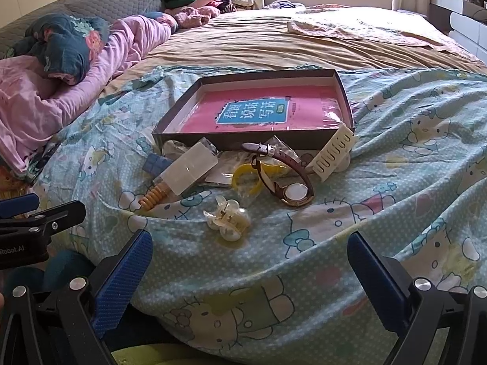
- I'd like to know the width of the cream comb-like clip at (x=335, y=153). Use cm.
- Approximately 3.0 centimetres.
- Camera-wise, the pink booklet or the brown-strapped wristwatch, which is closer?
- Looks like the brown-strapped wristwatch.
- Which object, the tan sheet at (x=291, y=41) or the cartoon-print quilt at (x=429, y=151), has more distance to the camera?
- The tan sheet, by depth.
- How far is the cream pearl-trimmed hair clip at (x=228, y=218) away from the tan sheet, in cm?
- That's roughly 74.3 centimetres.
